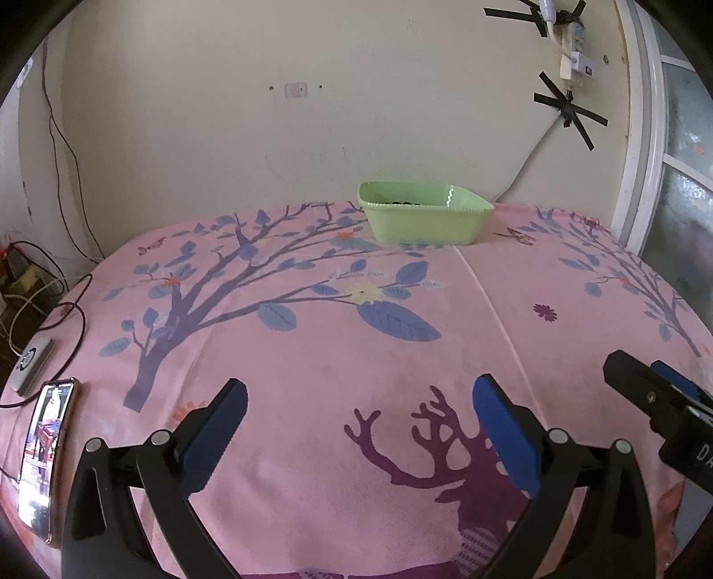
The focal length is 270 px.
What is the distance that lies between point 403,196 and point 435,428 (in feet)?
1.29

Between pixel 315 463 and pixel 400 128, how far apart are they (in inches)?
17.96

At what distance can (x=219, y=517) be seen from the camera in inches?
3.81

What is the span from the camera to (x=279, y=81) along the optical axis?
1.029 ft

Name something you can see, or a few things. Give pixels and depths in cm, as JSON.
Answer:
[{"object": "pink cloth", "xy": [312, 356], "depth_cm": 19.0}]

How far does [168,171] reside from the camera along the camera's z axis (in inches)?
14.91

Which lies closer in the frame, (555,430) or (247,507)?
(555,430)

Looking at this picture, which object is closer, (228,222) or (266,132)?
(266,132)

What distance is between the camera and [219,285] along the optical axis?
26.8cm

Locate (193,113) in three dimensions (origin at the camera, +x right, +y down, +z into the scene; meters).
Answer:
(-0.282, -0.326, 0.321)

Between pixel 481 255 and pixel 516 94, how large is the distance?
34.1 centimetres

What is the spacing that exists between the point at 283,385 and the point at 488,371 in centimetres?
14.1

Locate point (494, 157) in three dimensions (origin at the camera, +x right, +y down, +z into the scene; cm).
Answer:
(24.9, -26.4, 40.1)

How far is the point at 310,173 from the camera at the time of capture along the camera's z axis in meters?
0.42

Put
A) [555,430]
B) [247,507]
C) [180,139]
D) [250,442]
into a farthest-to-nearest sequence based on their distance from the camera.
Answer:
[180,139], [250,442], [247,507], [555,430]

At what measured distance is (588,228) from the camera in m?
0.43

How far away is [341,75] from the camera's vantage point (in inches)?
12.45

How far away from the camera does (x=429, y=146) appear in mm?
396
